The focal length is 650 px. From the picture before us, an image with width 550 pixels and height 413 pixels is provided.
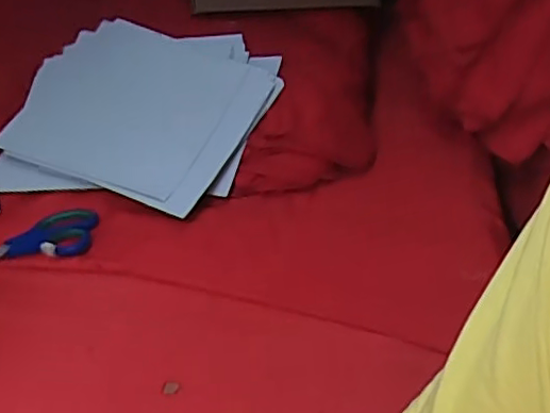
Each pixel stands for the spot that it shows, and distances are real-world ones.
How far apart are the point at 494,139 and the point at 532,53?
0.319 ft

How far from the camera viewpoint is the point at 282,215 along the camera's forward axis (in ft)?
2.32

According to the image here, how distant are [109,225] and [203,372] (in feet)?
0.71

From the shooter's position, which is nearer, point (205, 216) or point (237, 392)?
point (237, 392)

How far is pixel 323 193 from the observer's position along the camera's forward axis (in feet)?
2.40

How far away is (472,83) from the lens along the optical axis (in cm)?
68.6

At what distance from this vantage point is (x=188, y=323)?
0.58 meters

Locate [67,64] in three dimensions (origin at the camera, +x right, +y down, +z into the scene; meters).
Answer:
(-0.283, -0.192, 0.888)

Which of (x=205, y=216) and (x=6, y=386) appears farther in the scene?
(x=205, y=216)

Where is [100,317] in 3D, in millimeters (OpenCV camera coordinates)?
(-159, 101, 582)

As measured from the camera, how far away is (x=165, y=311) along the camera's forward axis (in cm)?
58.6

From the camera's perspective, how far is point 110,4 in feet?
3.62

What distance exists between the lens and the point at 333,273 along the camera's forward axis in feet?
2.12

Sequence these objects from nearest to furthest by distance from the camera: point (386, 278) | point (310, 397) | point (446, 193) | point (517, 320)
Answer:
point (517, 320)
point (310, 397)
point (386, 278)
point (446, 193)

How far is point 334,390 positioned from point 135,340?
0.18m

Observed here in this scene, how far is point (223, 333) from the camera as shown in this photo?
569 millimetres

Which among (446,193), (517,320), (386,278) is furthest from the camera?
(446,193)

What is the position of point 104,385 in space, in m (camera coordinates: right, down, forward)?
(-0.142, 0.150, 0.534)

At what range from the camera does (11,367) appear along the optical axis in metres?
0.55

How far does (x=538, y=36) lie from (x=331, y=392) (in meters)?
0.40

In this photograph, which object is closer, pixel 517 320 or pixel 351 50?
pixel 517 320

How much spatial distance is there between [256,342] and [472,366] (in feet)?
0.96

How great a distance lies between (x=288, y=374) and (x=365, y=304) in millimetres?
112
